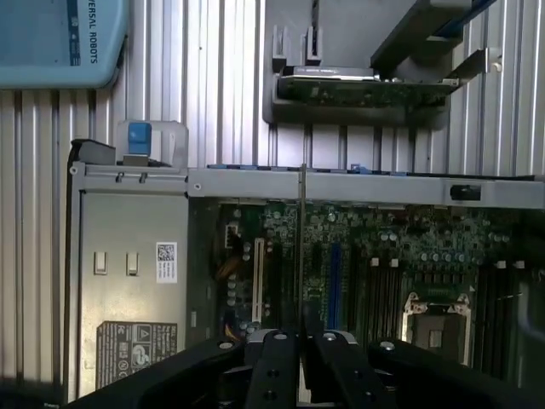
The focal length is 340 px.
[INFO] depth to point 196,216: 23.0 cm.
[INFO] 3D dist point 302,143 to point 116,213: 22.7 cm.
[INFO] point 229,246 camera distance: 33.6 cm.
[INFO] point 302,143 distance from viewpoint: 37.6 cm.
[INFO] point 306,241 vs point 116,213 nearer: Point 116,213.
